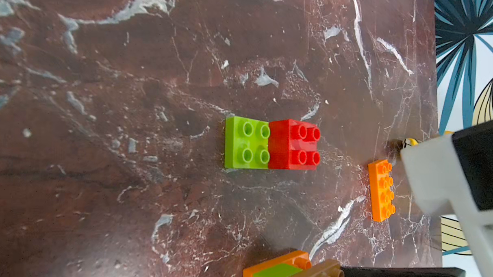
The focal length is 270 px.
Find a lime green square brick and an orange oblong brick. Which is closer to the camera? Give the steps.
Lime green square brick: pixel (246, 132), depth ≈ 18.3 cm
Orange oblong brick: pixel (381, 181), depth ≈ 31.5 cm
Compare the depths: 18.3 < 31.5
Closer: lime green square brick
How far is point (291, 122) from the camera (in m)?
0.184
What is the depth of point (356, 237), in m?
0.297
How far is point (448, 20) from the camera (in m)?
0.536
